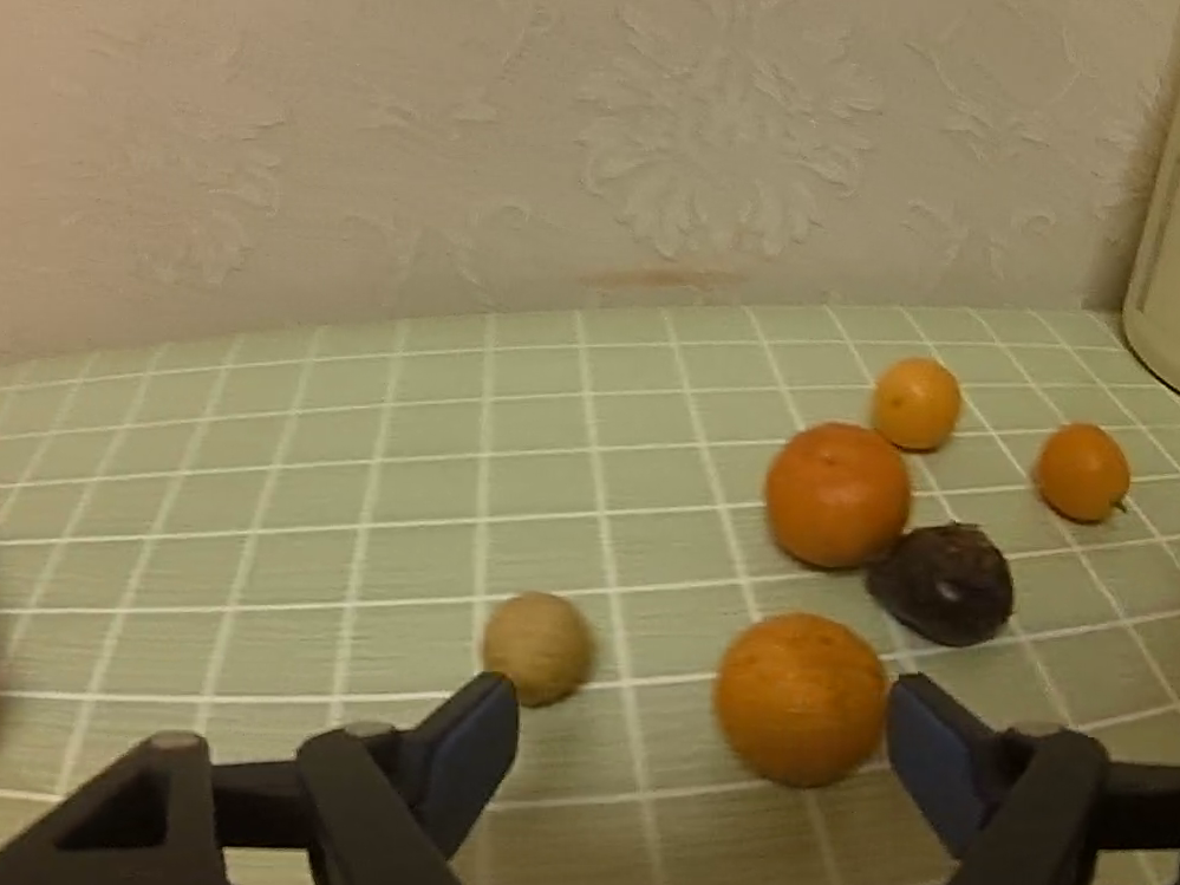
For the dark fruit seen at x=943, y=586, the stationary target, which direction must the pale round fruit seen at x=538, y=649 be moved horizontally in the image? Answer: Right.
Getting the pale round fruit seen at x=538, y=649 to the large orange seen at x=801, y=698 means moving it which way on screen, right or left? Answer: Right.
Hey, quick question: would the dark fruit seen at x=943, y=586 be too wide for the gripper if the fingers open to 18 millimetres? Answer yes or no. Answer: Yes.
